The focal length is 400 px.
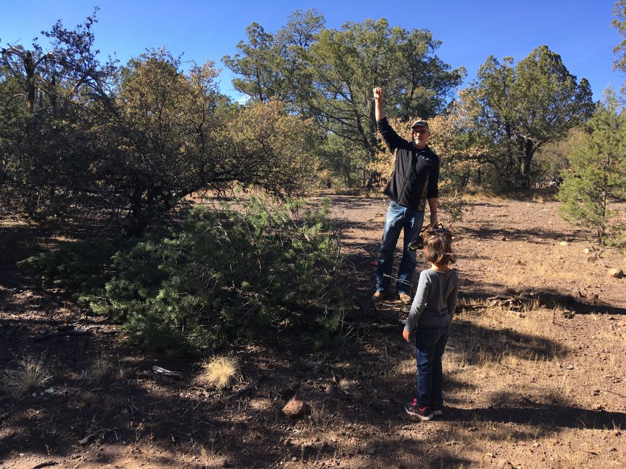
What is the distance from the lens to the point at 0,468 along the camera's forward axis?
2.46 meters

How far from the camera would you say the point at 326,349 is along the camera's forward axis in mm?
3977

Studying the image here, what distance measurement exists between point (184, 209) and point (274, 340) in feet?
9.49

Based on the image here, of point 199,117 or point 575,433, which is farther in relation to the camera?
point 199,117

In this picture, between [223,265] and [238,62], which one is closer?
[223,265]

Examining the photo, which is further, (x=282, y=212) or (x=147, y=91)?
(x=147, y=91)

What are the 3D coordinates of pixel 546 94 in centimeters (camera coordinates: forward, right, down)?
(1931, 1115, -668)

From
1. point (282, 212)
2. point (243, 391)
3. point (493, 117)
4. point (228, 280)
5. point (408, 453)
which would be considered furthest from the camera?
point (493, 117)

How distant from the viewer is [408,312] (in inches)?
175

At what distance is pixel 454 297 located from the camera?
2902mm

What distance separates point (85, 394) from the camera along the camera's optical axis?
3.23 metres

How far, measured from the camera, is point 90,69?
6.59 metres

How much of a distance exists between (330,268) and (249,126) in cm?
507

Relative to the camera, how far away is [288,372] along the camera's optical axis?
360cm

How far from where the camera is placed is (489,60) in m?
20.5

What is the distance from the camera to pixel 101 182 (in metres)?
6.33

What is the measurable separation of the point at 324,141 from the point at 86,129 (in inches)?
734

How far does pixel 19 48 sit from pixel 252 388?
785 centimetres

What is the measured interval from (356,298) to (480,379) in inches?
55.2

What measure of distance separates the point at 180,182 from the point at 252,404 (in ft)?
14.3

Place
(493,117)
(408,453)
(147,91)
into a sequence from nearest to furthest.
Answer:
(408,453) < (147,91) < (493,117)

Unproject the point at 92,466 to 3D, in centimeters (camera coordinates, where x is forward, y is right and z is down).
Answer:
(248, -136, 143)

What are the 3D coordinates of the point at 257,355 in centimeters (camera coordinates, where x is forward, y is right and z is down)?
(388, -53, 116)
